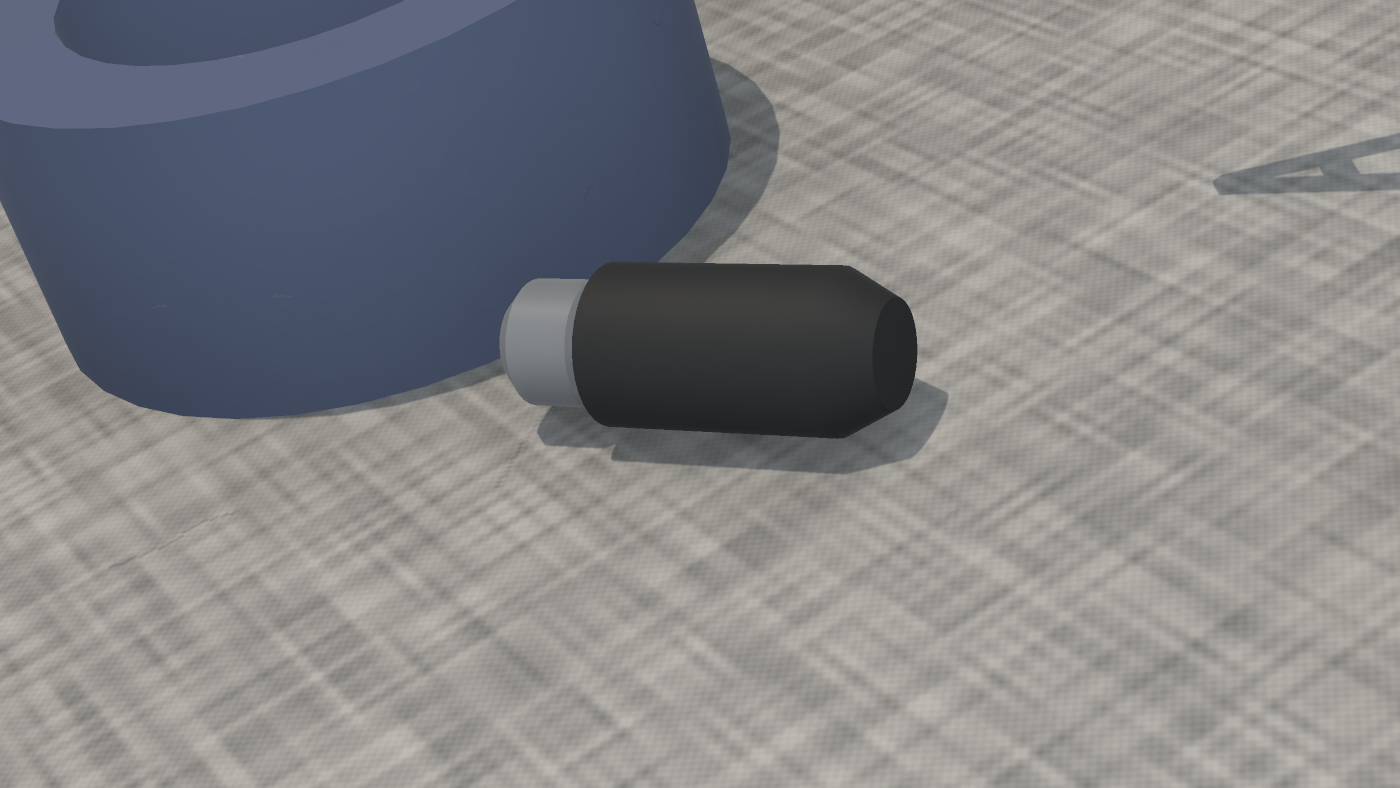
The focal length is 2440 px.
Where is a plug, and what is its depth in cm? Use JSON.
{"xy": [714, 347], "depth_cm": 30.1}
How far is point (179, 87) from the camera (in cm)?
33.1
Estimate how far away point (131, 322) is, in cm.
34.8
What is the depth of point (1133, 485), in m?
0.29
